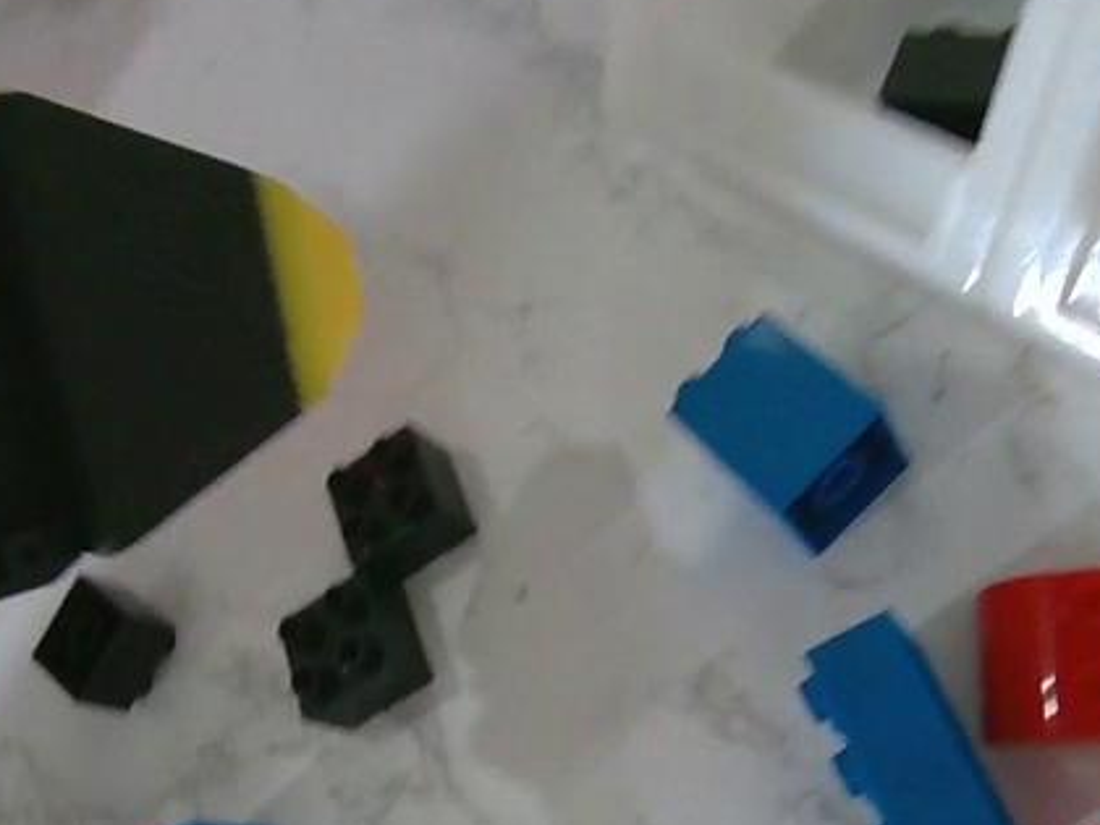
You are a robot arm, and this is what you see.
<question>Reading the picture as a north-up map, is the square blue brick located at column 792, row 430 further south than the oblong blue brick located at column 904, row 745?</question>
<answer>no</answer>
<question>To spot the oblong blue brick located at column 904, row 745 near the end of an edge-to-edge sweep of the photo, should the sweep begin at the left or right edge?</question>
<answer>left</answer>
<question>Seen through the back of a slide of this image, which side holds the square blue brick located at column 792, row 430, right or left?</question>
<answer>left</answer>
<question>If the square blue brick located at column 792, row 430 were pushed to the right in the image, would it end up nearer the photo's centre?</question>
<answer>no</answer>
